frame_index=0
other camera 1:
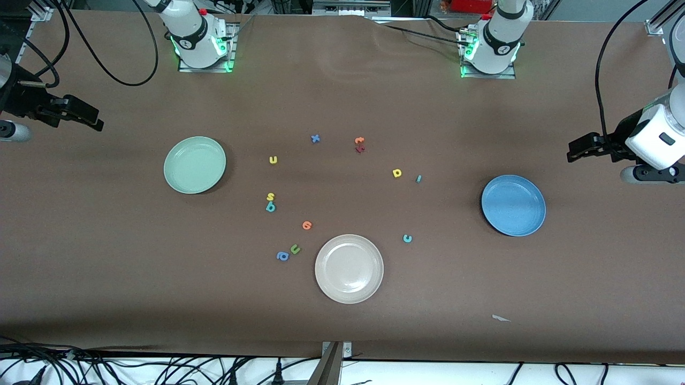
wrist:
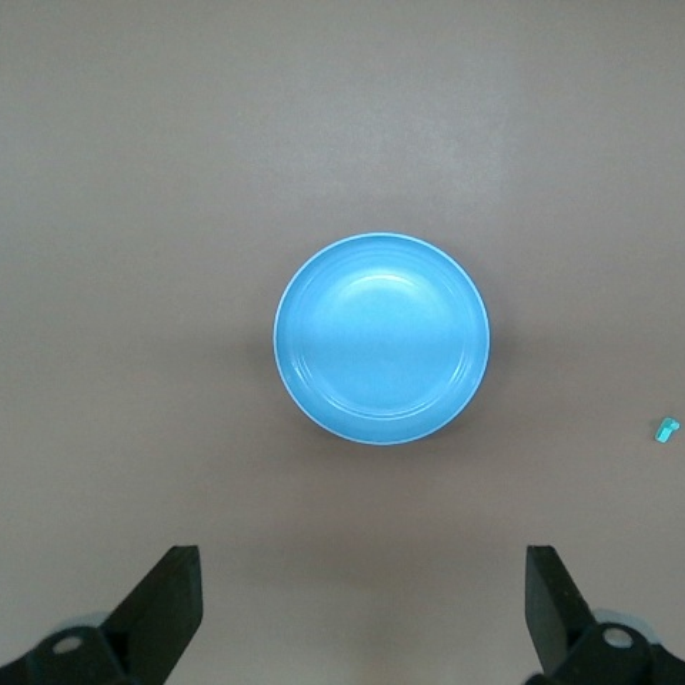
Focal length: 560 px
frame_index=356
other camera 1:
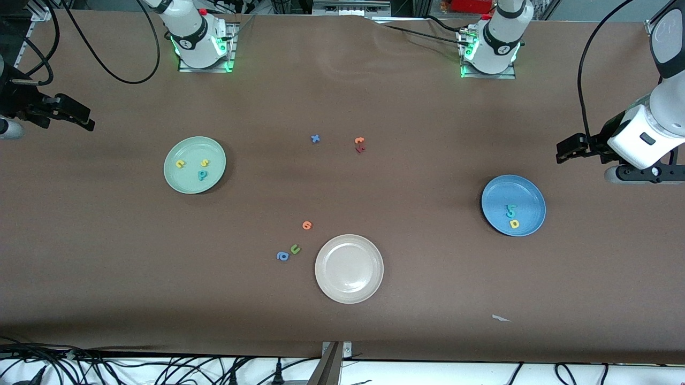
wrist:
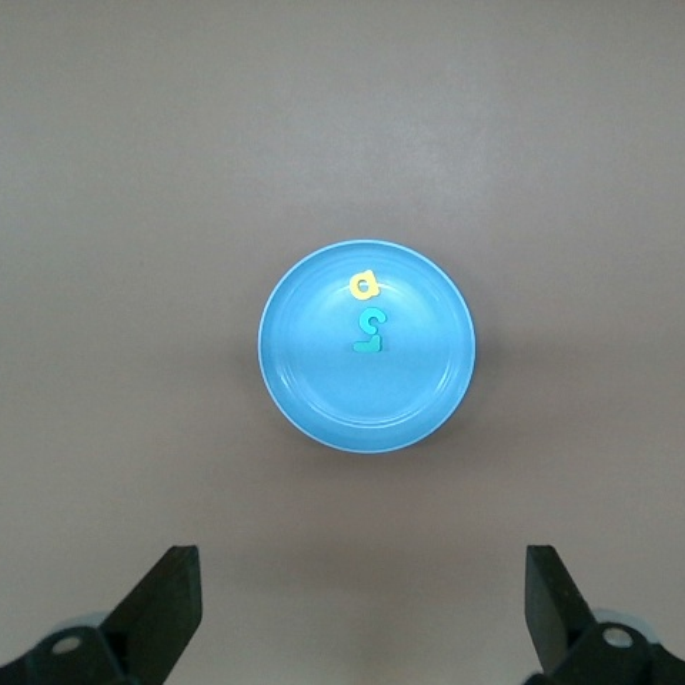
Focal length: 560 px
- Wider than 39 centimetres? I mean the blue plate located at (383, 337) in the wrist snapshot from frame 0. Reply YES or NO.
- NO.
